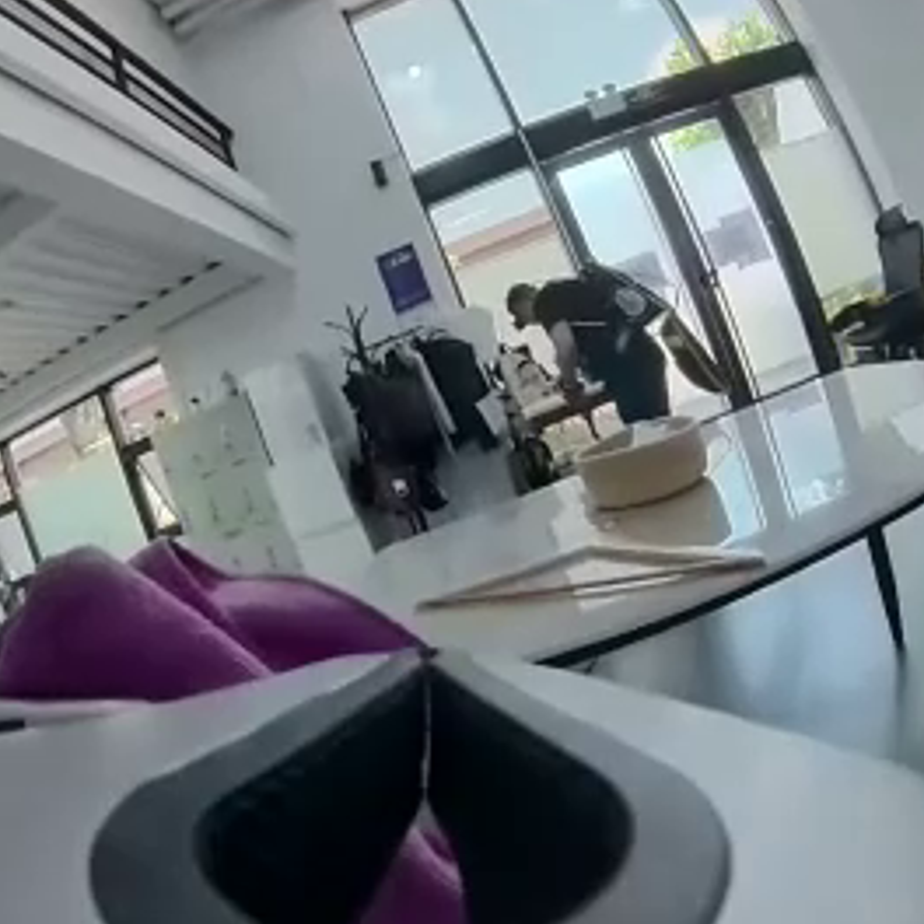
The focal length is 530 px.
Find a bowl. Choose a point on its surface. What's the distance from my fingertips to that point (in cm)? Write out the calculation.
Where the fingertips would meet: pixel (394, 641), depth ≈ 10.7 cm
Bowl: pixel (649, 467), depth ≈ 76.0 cm
Forward = object depth - fingertip depth = 76.0 - 10.7 = 65.3 cm
Right of the fingertips ≈ 34.0 cm
Down from the fingertips ≈ 5.9 cm
Total distance = sqrt(forward^2 + right^2 + down^2) = sqrt(65.3^2 + 34.0^2 + 5.9^2) = 73.9 cm
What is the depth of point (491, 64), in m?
3.986
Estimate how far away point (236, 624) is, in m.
0.146
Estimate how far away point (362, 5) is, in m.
4.109
